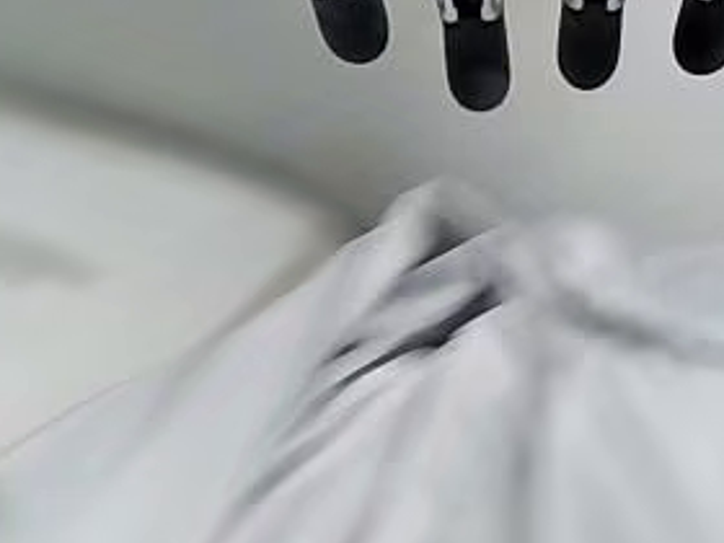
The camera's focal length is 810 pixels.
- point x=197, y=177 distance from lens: 0.43 metres
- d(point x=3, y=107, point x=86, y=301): 0.11 metres
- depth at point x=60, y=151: 0.42 metres
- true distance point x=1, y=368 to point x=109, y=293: 0.05 metres
